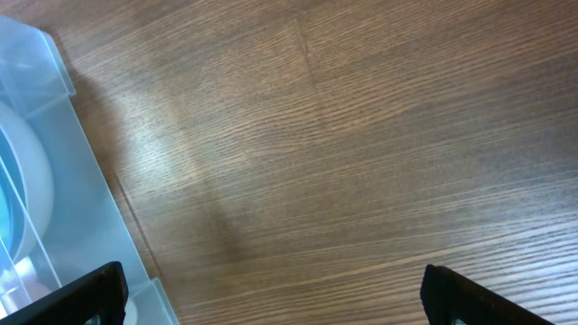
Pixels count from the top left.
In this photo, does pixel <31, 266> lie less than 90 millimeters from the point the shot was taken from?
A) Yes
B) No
B
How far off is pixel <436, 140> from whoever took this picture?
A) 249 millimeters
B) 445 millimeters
A
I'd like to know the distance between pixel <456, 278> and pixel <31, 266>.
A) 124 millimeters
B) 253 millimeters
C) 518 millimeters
B
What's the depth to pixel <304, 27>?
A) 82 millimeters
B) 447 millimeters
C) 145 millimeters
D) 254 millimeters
D
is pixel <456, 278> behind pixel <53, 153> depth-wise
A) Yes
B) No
B
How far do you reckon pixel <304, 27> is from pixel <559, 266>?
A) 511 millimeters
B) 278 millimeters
B
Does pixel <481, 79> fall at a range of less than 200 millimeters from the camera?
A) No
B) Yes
A
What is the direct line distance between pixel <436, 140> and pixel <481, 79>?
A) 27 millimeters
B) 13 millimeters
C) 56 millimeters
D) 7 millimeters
C
